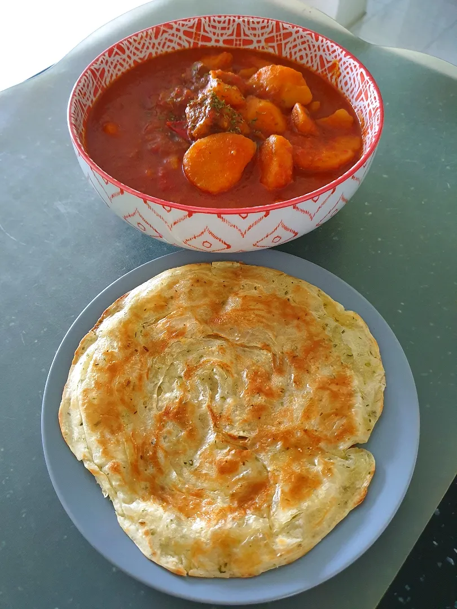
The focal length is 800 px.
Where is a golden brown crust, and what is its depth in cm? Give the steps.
Pixel: (225, 415)
Edge pixels: (93, 330), (359, 501)
Span in pixels = √((359 − 93)² + (501 − 330)²) = 316 px
True span ≈ 15.7 cm
Distance = focal length × true span ÷ span in pixels = 800 × 15.7 ÷ 316 = 39.7 cm
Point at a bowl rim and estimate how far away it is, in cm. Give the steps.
Pixel: (225, 211)
Edge pixels: (69, 130), (381, 132)
Span in pixels = √((381 − 69)² + (132 − 130)²) = 312 px
True span ≈ 15.5 cm
Distance = focal length × true span ÷ span in pixels = 800 × 15.5 ÷ 312 = 39.7 cm
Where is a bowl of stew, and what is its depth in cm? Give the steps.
Pixel: (224, 129)
Edge pixels: (70, 129), (380, 129)
Span in pixels = 380 − 70 = 310 px
True span ≈ 17.2 cm
Distance = focal length × true span ÷ span in pixels = 800 × 17.2 ÷ 310 = 44.4 cm
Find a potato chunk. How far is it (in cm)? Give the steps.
Pixel: (218, 161)
Edge pixels: (187, 177), (253, 142)
Span in pixels = √((253 − 187)² + (177 − 142)²) = 75 px
True span ≈ 4.0 cm
Distance = focal length × true span ÷ span in pixels = 800 × 4.0 ÷ 75 = 42.7 cm
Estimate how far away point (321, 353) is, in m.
0.412
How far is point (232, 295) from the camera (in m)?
0.430
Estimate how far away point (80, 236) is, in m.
0.482
